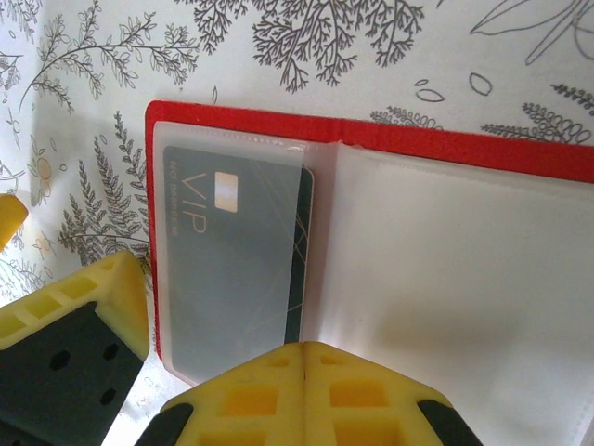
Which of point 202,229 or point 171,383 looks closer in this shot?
point 202,229

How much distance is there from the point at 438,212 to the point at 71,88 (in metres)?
0.157

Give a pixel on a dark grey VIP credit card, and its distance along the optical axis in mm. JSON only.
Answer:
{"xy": [233, 269], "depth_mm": 117}

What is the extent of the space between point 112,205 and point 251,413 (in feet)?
0.387

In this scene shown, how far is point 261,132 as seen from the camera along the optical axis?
4.11 inches

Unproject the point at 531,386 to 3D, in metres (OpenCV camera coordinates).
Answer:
(0.053, 0.037, 0.082)

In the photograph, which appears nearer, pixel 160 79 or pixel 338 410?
pixel 338 410

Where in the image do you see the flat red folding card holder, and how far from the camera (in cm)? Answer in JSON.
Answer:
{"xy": [445, 144], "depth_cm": 8.1}

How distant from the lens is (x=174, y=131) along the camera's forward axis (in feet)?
0.385

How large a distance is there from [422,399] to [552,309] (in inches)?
1.47

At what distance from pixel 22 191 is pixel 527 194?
0.782 ft

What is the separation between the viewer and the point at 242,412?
0.239 ft

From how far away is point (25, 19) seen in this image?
0.161m

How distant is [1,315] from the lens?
4.25 inches

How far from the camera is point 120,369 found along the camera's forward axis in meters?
0.127

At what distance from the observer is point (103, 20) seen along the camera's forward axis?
0.134m

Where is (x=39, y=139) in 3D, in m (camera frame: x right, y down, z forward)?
(-0.129, -0.041, 0.178)

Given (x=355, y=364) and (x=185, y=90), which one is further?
(x=185, y=90)

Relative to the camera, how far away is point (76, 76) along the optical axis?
0.492ft
